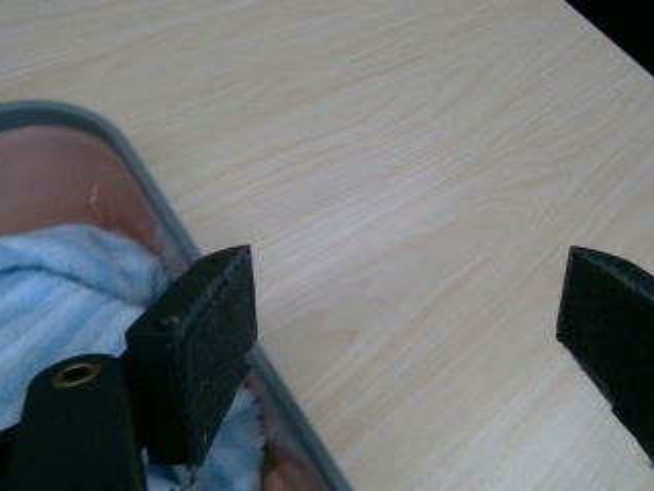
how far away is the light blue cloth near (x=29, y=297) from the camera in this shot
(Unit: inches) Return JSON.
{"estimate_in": 7}

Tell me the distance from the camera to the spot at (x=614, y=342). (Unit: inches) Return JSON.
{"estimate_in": 3}

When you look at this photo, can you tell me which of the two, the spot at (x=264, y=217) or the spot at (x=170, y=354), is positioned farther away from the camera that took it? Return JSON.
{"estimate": "spot at (x=264, y=217)"}

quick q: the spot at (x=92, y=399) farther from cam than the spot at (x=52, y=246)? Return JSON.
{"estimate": false}

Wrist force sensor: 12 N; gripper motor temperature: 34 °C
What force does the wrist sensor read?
The wrist force sensor reads 12 N.

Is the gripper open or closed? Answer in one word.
Open

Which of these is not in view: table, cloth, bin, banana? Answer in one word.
Banana

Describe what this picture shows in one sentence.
A robot gripper with two black fingers is open above a light wood table, next to a grey-rimmed bin holding a light blue cloth.

